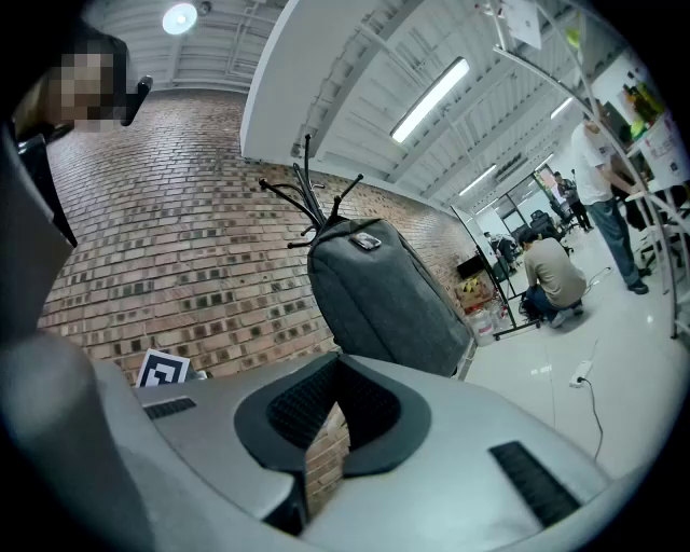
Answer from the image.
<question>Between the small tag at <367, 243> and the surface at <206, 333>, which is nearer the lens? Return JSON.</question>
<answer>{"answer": "small tag at <367, 243>"}</answer>
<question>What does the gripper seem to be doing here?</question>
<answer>Possibly approaching or handling the hanging backpack</answer>
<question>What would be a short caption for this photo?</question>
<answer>Backpack on a coat stand in a workspace</answer>
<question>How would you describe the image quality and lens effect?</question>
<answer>Fairly clear, with strong fisheye distortion and dark corners</answer>
